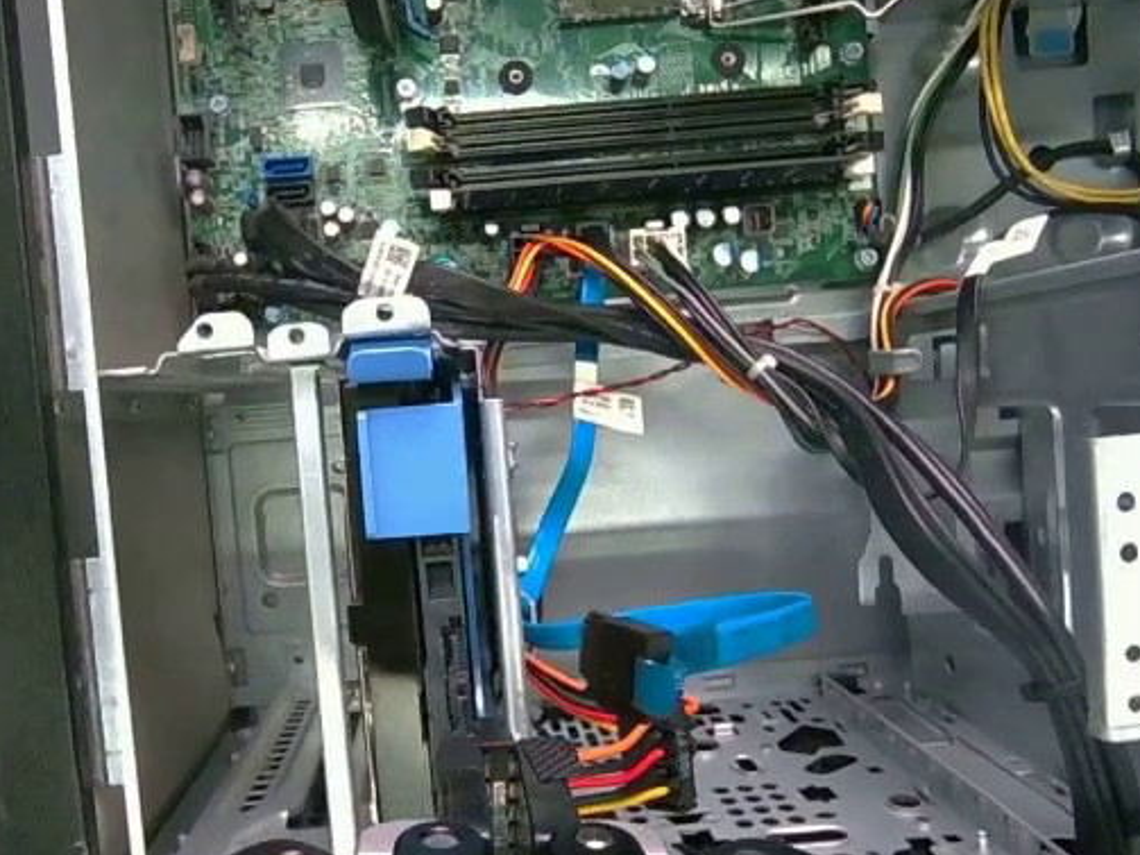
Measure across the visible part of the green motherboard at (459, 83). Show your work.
Physical size ≈ 24.0 cm
Opposite edges: (177, 83), (864, 83)
Size in the image = 864 - 177 = 687 px
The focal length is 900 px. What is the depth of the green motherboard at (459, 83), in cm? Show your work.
Depth = focal length * physical size / size in the image = 900 * 24.0 / 687 = 31.4 cm
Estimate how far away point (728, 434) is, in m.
0.339
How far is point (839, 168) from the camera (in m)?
0.303
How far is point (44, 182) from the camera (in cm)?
16.8
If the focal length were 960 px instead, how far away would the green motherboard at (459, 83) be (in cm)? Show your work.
Depth = focal length * physical size / size in the image = 960 * 24.0 / 687 = 33.5 cm
